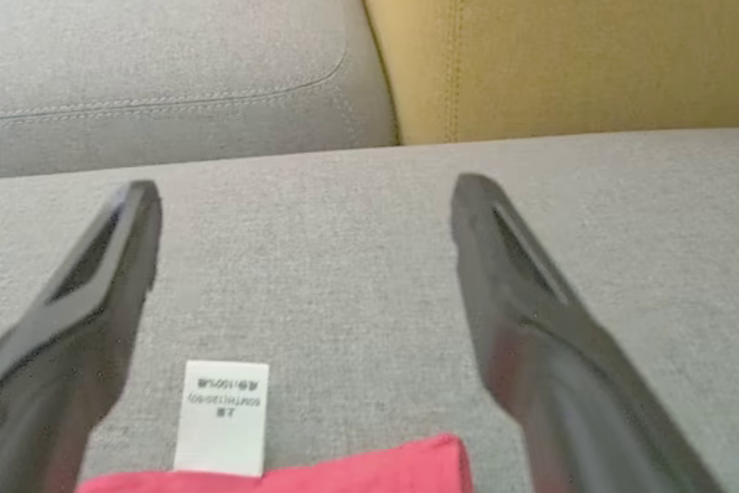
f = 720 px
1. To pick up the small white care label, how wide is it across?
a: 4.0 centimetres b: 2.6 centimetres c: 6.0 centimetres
b: 2.6 centimetres
